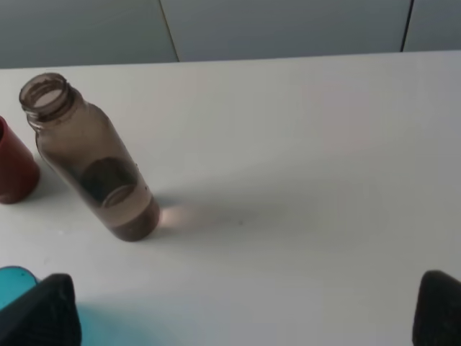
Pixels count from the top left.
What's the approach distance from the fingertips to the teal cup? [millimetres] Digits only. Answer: 248
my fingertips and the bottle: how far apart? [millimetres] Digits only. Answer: 294
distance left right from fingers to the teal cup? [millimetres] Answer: 194 to the left
